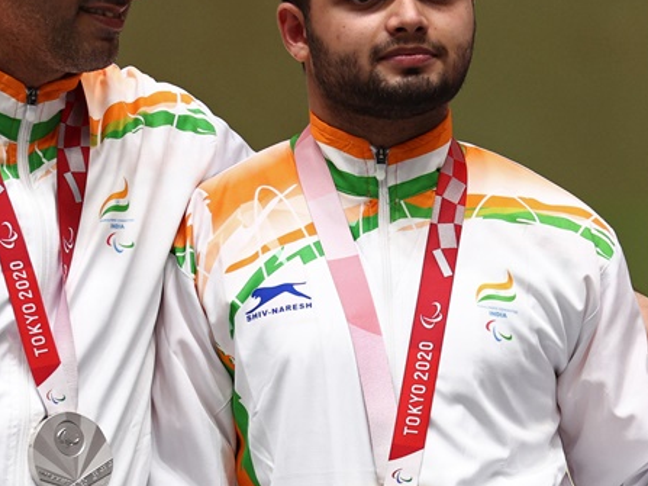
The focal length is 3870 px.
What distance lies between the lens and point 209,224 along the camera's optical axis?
218 inches

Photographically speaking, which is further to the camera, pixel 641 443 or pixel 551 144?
pixel 551 144

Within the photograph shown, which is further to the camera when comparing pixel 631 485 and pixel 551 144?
pixel 551 144

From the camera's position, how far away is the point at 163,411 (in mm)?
5448

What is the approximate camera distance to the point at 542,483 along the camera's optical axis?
5206 millimetres

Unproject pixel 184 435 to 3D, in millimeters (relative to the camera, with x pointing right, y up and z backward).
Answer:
(-193, -268, -5387)

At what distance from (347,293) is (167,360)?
314 millimetres

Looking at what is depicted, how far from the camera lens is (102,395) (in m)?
5.33

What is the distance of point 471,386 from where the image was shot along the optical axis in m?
5.23

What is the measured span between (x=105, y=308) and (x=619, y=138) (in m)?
6.05

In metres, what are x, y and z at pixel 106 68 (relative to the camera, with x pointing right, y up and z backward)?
(-0.33, 0.27, -5.90)

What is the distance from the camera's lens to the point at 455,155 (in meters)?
5.59

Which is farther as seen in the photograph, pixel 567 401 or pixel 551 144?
pixel 551 144

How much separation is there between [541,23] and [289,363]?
240 inches

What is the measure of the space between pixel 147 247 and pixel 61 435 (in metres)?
0.44

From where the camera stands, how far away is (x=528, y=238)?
5.44 metres

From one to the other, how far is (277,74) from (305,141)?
5676 millimetres

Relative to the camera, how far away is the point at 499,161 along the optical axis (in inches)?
225

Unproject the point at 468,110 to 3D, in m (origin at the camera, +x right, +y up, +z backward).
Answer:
(0.42, 0.38, -11.24)

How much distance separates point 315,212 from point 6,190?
437 mm

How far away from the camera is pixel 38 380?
5247 mm
